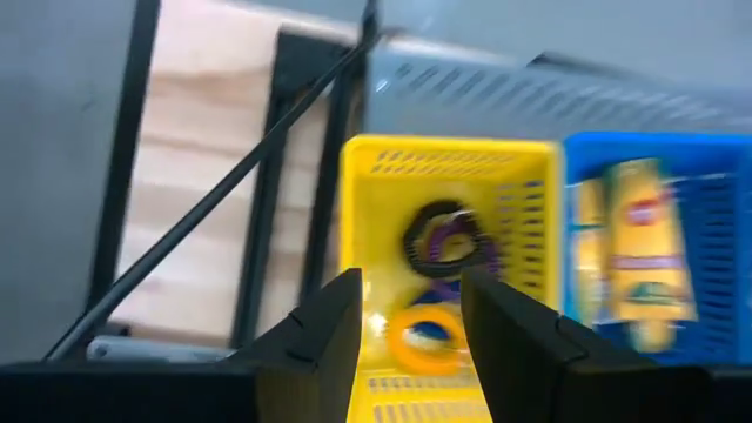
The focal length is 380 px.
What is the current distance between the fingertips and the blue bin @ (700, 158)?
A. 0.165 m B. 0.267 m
B.
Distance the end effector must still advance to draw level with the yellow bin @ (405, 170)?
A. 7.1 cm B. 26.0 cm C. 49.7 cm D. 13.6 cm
D.
